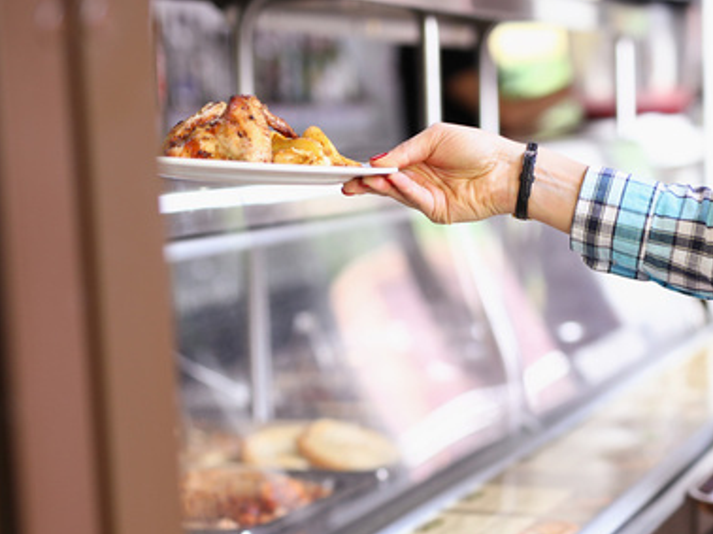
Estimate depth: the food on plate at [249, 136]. Close to 172.8 centimeters.
